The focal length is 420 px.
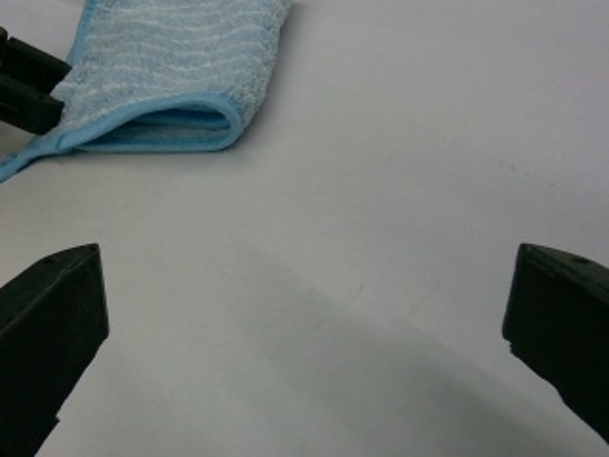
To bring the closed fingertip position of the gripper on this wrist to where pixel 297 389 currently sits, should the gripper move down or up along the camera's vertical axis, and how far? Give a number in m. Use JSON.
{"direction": "down", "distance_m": 0.044}

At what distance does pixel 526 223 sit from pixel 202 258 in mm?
122

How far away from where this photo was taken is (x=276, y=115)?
0.21m

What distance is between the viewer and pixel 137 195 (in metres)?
0.19

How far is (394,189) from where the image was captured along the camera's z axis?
17.3cm

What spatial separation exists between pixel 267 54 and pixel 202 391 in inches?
6.96

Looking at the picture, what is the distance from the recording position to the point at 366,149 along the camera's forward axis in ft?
0.62

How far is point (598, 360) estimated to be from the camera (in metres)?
0.07

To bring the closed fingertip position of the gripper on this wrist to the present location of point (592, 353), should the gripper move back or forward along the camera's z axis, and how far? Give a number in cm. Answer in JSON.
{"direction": "back", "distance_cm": 3.7}

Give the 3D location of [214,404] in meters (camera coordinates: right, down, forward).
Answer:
(-0.029, 0.056, 0.130)

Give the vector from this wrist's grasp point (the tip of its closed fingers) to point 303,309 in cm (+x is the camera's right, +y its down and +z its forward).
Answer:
(0.1, 2.2, 3.3)

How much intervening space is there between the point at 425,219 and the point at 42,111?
0.20 meters

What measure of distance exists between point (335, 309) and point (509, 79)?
0.14 meters

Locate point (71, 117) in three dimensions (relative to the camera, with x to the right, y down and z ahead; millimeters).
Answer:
(-126, -60, 211)

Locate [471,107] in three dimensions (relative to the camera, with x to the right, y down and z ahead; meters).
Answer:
(0.075, -0.055, 0.195)

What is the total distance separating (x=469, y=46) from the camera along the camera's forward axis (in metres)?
0.22

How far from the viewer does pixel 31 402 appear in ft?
0.20

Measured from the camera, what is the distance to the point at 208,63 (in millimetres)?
223

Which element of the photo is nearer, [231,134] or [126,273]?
[126,273]

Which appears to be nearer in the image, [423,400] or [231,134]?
[423,400]

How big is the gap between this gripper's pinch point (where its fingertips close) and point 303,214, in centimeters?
6.1

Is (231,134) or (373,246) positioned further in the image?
(231,134)

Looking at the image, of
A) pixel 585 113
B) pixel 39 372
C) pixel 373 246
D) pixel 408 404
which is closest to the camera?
pixel 39 372

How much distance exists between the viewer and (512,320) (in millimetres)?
93

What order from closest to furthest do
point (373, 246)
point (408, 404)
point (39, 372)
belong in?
point (39, 372)
point (408, 404)
point (373, 246)

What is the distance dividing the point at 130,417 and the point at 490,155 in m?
0.17
